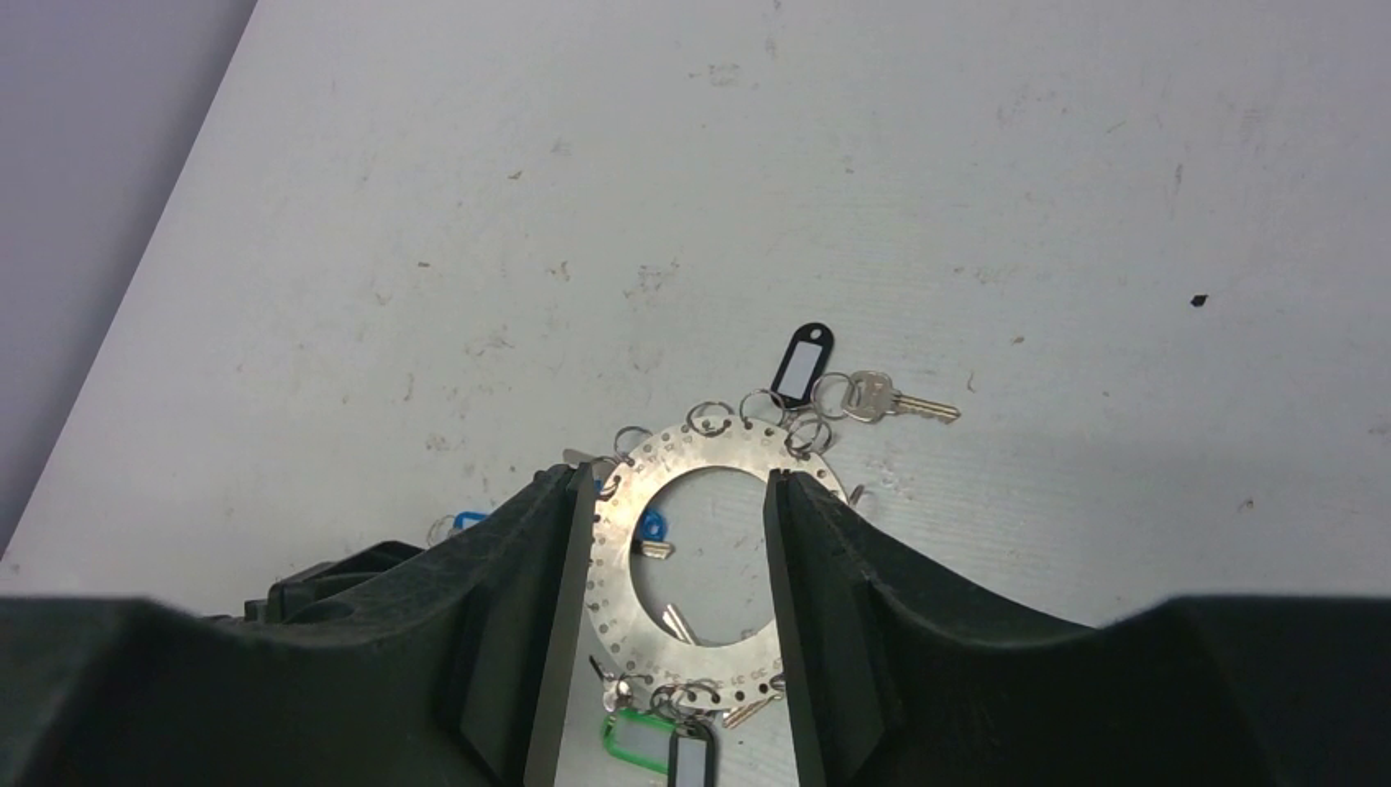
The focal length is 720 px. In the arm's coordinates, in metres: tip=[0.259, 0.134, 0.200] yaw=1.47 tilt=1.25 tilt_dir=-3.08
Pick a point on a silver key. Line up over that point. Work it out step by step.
Silver key: pixel (876, 400)
Where the gripper would land: (872, 569)
Gap right in the picture ≈ 0.008 m
Gap up in the picture ≈ 0.078 m
Picture right, in the arm's axes = (cos(yaw), sin(yaw)) = (cos(1.47), sin(1.47)) = (0.101, 0.995)
Picture up, in the arm's axes = (-sin(yaw), cos(yaw)) = (-0.995, 0.101)
Move = gap right · picture right + gap up · picture up = 0.008 · (0.101, 0.995) + 0.078 · (-0.995, 0.101) = (-0.077, 0.016) m
Goal = tip + move = (0.259, 0.134) + (-0.077, 0.016) = (0.182, 0.150) m
Length of the move = √((-0.077)² + 0.016²) = 0.079 m
Lined up before the move (within 0.02 m)? 0.079 ≥ 0.02, so no
